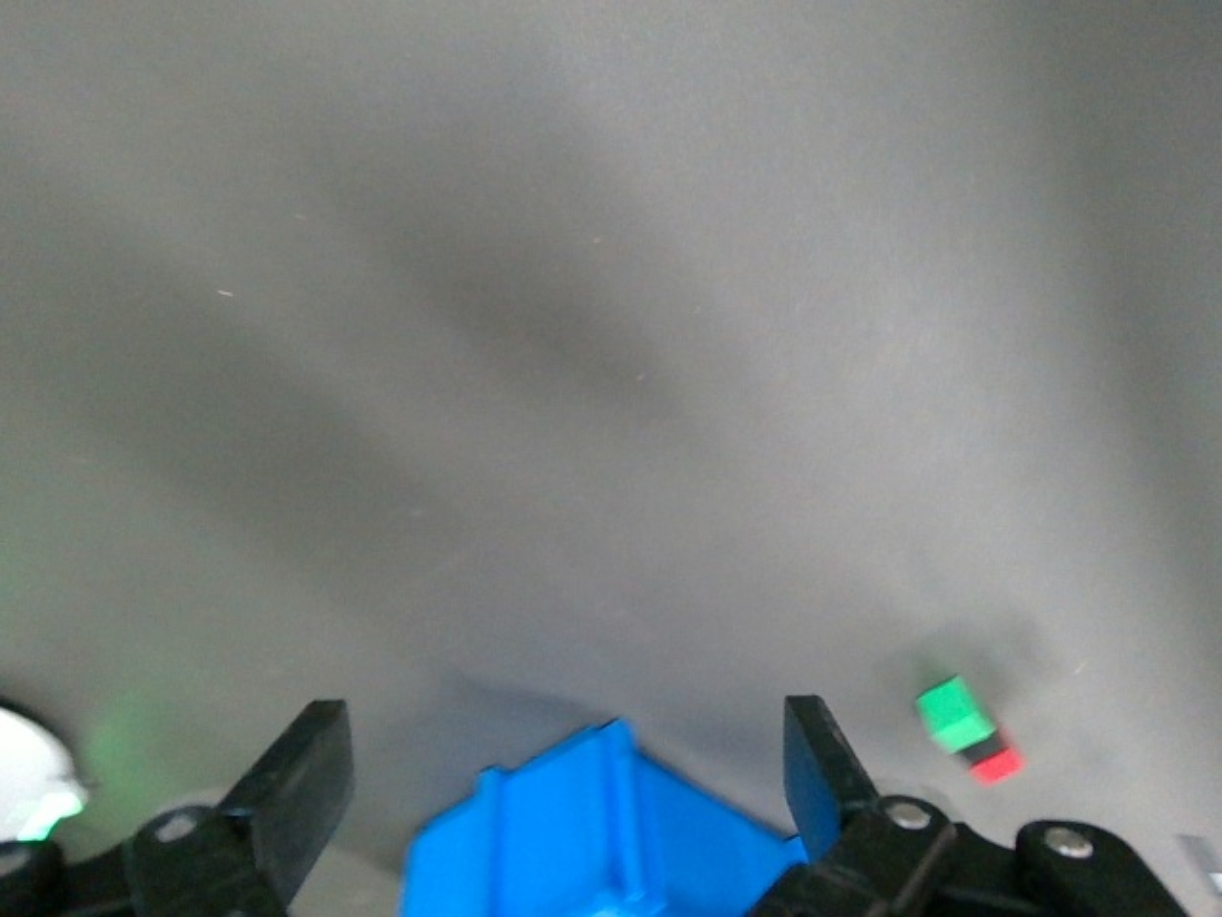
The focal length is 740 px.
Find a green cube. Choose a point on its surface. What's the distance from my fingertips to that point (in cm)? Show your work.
Where the fingertips would meet: pixel (570, 746), depth ≈ 16.4 cm
Green cube: pixel (957, 725), depth ≈ 56.2 cm
Forward = object depth - fingertip depth = 56.2 - 16.4 = 39.8 cm
Right of the fingertips ≈ 27.1 cm
Down from the fingertips ≈ 13.5 cm
Distance = sqrt(forward^2 + right^2 + down^2) = sqrt(39.8^2 + 27.1^2 + 13.5^2) = 50.0 cm
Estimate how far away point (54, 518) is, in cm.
43.3
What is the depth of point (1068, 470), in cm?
45.9
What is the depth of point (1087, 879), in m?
0.09
